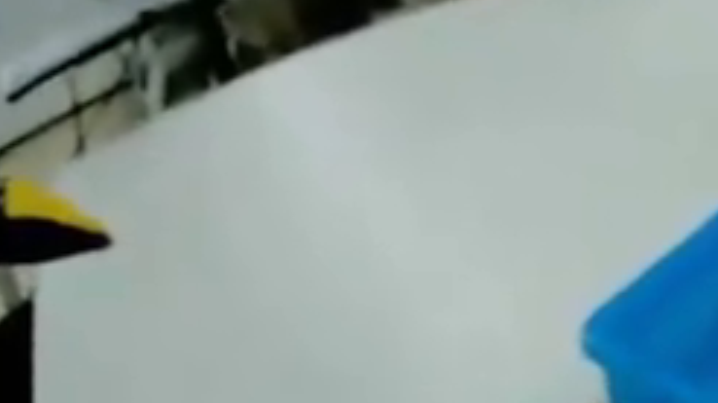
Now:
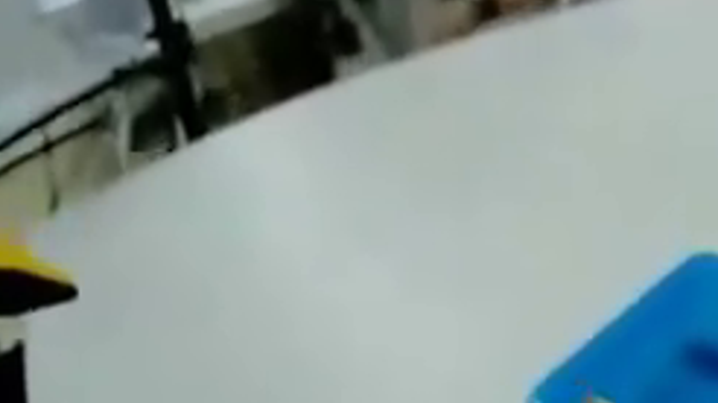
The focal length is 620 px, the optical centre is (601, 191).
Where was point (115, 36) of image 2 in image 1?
out of view
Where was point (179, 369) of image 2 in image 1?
[199, 309]
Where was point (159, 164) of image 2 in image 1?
[188, 105]
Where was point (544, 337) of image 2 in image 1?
[599, 274]
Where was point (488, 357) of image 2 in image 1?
[538, 295]
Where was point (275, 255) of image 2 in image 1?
[308, 192]
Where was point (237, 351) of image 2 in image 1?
[263, 289]
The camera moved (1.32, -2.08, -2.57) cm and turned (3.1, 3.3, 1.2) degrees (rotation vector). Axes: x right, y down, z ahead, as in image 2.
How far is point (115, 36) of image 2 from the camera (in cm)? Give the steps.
In image 1: out of view, so can't triangulate
Depth ~ 64.3 cm
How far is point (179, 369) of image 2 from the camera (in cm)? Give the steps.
In image 1: (199, 309)
Lens distortion: too large to triangulate
Depth ~ 30.3 cm
